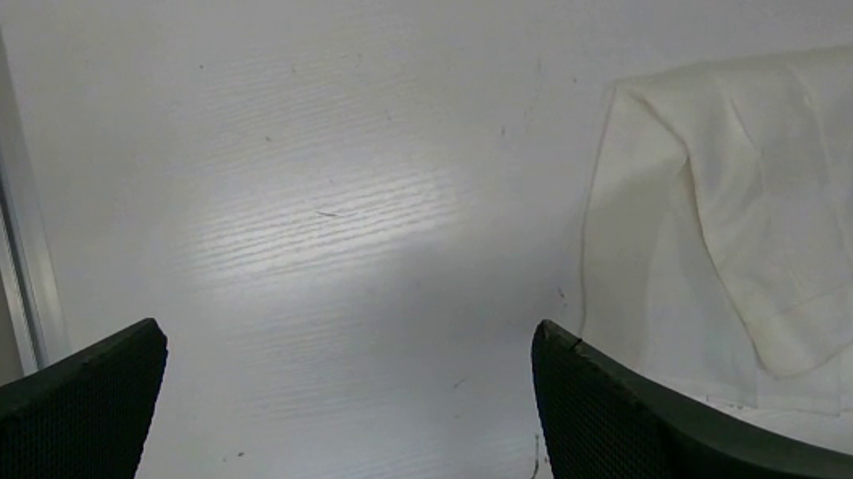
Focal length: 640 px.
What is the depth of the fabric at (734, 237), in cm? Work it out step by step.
True size ≈ 19.9 cm
Opposite edges: (734, 62), (734, 402)
Size in the image = 402 − 62 = 340 px
Distance from the camera = focal length × true size ÷ size in the image = 640 × 19.9 ÷ 340 = 37.5 cm
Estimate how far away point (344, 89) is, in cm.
38.0
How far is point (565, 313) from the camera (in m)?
0.374
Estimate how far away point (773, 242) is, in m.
0.365
